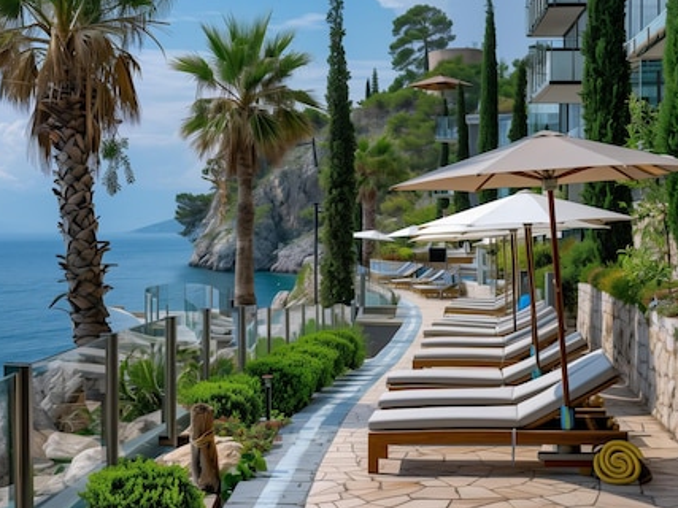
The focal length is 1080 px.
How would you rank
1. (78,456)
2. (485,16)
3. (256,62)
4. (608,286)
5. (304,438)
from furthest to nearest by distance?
1. (485,16)
2. (256,62)
3. (608,286)
4. (304,438)
5. (78,456)

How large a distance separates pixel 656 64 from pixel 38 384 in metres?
19.2

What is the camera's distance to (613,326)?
1501 cm

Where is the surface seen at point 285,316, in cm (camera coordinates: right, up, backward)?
(-77, -89, -1544)

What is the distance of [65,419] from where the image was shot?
685 centimetres

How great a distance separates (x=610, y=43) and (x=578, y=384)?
11.8 meters

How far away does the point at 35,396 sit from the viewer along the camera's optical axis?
6127 mm

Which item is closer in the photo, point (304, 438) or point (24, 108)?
point (304, 438)

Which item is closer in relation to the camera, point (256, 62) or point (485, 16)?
point (256, 62)

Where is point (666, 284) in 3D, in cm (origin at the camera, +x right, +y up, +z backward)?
(364, -34, -1212)

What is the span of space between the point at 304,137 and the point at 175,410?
20.4 meters

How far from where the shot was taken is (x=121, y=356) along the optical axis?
817cm

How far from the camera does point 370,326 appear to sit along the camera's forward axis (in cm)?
2833

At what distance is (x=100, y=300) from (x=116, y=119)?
294cm

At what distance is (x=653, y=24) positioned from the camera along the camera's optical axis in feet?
69.0

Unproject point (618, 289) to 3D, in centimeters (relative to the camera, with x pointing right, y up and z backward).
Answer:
(357, -46, -1391)

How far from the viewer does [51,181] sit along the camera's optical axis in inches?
641

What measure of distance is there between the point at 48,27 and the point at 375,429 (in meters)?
10.0

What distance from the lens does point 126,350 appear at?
834 cm

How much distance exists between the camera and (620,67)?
61.9 ft

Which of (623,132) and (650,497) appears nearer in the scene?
(650,497)

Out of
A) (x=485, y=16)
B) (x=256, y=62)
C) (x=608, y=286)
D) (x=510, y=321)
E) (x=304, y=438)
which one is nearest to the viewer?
(x=304, y=438)

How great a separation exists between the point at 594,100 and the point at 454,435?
38.8 feet
